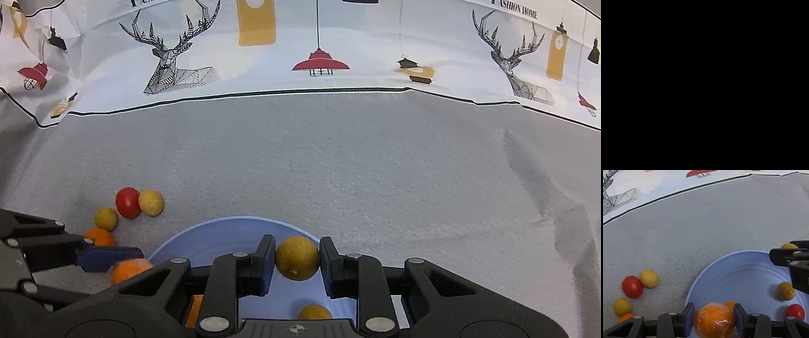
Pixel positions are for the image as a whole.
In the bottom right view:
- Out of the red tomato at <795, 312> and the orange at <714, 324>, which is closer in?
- Should be the orange.
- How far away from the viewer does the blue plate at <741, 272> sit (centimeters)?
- I'd say 23.2 cm.
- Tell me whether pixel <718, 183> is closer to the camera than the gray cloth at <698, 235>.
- nope
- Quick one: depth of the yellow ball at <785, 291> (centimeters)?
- Around 20.4 cm.
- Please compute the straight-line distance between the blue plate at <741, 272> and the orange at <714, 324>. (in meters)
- 0.127 m or so.
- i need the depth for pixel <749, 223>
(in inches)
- That's 11.5 in.
